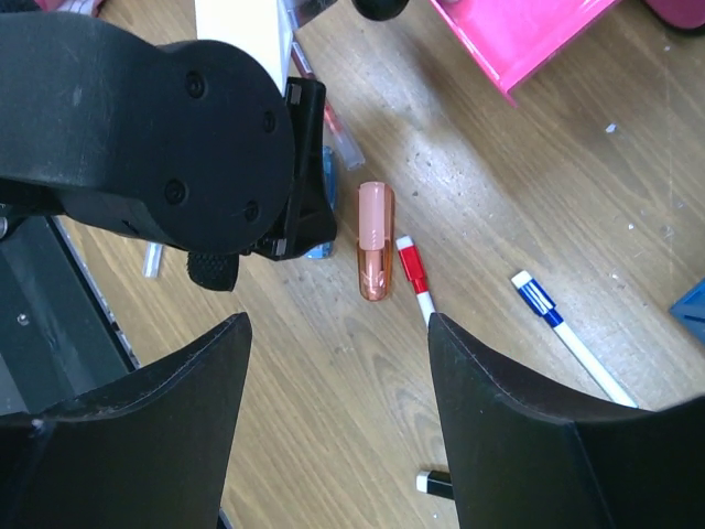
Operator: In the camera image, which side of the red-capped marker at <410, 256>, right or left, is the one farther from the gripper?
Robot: right
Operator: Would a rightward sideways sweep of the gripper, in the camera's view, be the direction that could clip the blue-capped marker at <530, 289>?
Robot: yes
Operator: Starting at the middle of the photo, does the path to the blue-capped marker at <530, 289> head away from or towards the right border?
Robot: towards
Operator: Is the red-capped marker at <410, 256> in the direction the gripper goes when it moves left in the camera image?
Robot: no
